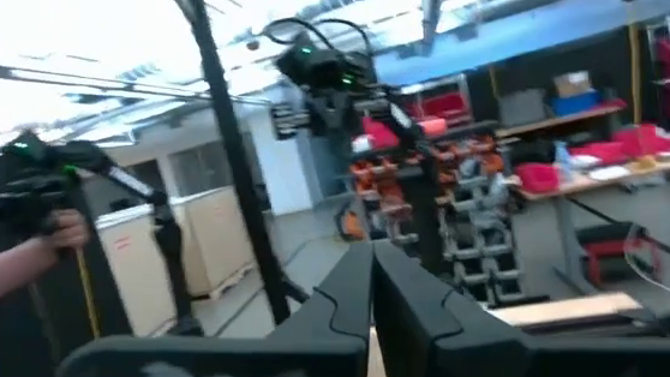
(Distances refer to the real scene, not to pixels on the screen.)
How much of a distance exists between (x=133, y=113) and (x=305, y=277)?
3.041 metres

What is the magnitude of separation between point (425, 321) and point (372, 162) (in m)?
2.382

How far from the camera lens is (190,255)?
12.746 ft

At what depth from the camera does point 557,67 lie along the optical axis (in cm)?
436.2

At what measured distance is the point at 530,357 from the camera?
35 mm

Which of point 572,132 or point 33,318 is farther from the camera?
point 572,132

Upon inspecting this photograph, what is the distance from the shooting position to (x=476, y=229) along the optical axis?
229.1 centimetres

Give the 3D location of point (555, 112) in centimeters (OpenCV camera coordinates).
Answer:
(240.6, -83.3, 424.9)

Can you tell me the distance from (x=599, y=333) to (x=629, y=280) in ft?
7.020

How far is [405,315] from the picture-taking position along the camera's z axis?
0.071 metres

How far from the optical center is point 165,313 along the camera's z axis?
3.327m

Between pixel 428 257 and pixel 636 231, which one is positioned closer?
pixel 428 257

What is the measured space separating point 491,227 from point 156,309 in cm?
275.1

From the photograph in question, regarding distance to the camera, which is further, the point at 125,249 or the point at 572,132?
the point at 572,132

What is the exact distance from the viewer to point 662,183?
4.009 m

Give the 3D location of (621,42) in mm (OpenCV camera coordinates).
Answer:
(3087, -1573, 4191)

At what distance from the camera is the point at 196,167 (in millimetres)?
5018

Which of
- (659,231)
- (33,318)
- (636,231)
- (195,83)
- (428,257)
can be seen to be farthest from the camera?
(195,83)

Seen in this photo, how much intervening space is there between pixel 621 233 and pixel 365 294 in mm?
2930

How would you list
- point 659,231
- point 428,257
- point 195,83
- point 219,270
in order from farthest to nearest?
point 195,83 → point 219,270 → point 659,231 → point 428,257

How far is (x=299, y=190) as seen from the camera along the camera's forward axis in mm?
5553

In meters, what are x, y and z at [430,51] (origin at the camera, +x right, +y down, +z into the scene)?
(1.163, -1.678, 4.755)

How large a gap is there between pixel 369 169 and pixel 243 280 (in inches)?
100.16
